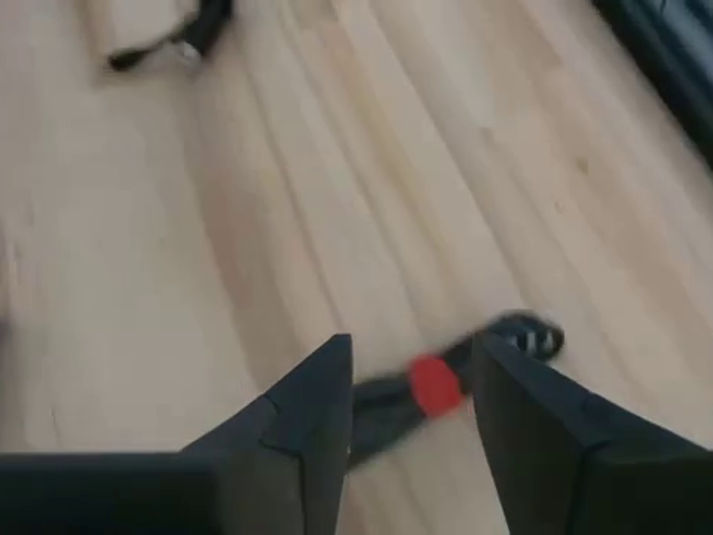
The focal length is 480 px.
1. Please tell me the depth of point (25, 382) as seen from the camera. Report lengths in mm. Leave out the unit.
242
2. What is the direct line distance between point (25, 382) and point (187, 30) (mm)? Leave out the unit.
221
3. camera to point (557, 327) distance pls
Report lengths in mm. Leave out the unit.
224
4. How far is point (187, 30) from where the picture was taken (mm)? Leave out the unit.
300
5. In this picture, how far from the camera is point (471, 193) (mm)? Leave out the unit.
264
